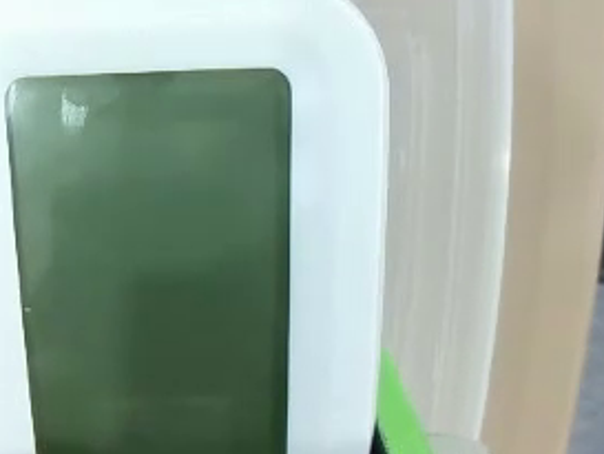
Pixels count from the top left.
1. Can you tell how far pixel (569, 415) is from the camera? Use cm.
33.7 centimeters or so.
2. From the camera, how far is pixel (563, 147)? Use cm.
31.1 centimeters or so.
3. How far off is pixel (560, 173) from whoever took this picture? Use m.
The depth is 0.313 meters.
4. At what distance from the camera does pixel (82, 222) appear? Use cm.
Roughly 10.2 centimeters.
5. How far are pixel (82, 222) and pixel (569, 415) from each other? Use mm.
About 289 millimeters.
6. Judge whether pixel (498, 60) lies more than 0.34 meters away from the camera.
no
